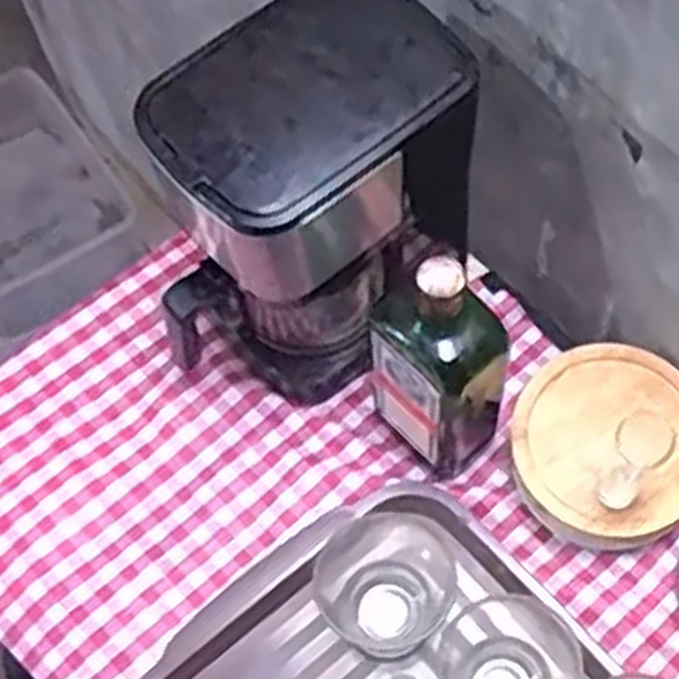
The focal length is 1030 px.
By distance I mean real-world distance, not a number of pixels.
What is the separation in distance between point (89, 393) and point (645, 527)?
0.454m

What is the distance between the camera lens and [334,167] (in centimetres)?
65.0

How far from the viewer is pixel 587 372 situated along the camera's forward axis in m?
0.782

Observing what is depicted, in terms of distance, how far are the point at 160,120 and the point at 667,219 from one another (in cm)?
33.0

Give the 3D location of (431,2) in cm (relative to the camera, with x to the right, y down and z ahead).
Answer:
(7.1, -23.7, 78.2)

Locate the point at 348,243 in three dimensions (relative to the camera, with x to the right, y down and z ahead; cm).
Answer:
(0.9, -6.0, 69.3)

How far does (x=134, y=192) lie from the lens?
1.596m

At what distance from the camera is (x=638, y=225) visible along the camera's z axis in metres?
0.724

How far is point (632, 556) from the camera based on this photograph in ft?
2.494

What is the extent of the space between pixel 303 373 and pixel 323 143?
23.3 cm

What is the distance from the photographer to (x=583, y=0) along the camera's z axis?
2.116 ft

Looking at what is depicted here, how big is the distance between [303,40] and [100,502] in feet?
1.234

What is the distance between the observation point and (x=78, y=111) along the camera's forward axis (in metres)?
1.682

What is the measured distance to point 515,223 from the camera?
85.9cm

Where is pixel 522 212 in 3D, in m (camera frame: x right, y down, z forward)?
(0.150, -0.100, 0.844)

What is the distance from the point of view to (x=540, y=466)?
754 mm
